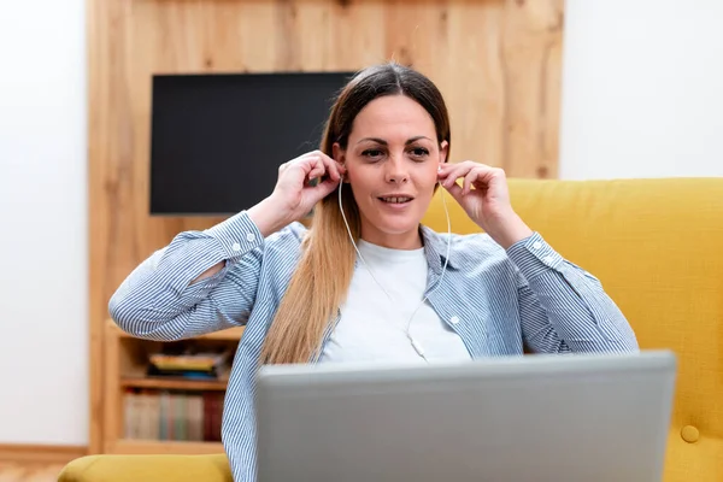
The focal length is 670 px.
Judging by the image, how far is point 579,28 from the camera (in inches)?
95.0

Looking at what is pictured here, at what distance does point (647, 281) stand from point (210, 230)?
80 centimetres

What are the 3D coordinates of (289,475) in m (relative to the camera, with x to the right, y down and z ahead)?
(-0.06, 0.18, 0.52)

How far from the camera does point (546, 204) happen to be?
1.35 metres

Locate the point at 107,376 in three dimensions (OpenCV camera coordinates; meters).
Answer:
(-0.90, 0.48, 2.37)

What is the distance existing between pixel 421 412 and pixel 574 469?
0.47ft

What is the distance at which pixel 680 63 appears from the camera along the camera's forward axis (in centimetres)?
236

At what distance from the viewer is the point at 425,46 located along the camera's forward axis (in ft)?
7.98

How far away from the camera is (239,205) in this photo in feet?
7.75

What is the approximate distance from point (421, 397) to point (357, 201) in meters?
0.79

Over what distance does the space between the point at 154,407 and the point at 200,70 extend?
1242 mm

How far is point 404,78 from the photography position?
1.24m

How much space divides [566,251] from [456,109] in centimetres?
124

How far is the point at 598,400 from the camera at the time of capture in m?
0.53

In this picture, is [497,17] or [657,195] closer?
[657,195]

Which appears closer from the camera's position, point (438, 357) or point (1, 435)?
point (438, 357)

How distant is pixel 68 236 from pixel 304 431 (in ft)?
7.78

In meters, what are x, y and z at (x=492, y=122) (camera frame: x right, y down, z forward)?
(0.48, -0.43, 2.43)

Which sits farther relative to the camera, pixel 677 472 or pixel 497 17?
pixel 497 17

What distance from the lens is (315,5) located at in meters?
2.45

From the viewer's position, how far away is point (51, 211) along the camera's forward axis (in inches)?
102
